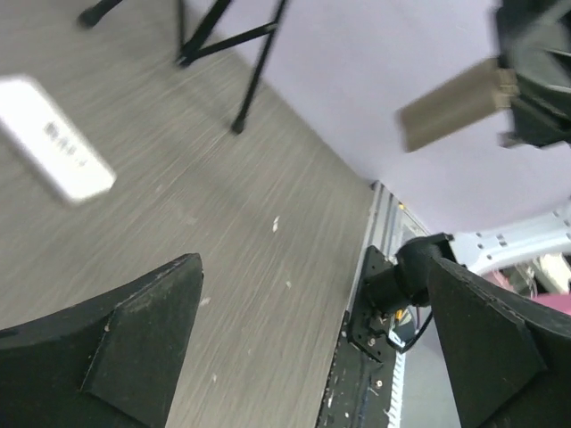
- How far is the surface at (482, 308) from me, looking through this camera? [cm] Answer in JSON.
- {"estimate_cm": 9.5}
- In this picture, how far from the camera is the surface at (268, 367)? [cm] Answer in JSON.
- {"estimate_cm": 41.5}
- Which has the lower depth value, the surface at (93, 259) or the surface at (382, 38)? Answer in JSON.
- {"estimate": "surface at (93, 259)"}
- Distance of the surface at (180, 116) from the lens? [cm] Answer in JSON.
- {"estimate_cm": 52.9}
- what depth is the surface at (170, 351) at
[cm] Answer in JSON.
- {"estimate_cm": 12.1}
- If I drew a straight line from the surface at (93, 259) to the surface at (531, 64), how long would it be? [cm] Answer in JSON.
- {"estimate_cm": 36.0}
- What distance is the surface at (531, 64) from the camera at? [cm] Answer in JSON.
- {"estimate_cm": 16.0}
